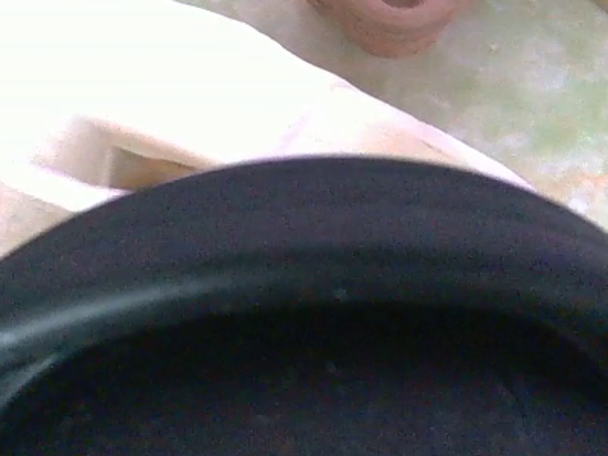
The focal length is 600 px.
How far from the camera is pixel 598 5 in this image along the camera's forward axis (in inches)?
16.45

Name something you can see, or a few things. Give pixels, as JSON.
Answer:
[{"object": "coffee", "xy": [307, 414]}]

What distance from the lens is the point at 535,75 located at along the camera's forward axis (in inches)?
16.34

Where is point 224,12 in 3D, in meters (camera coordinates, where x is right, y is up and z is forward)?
(-0.056, 0.150, 0.428)

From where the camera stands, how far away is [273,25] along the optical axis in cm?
42.6

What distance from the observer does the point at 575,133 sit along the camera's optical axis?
1.344 feet

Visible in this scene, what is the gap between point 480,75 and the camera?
41.7cm

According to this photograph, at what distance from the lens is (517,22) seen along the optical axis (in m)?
0.419

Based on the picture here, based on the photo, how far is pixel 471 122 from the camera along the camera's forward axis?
0.413 metres

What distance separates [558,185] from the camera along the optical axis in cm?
40.7

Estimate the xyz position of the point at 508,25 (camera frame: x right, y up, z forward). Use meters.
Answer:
(0.140, 0.138, 0.419)
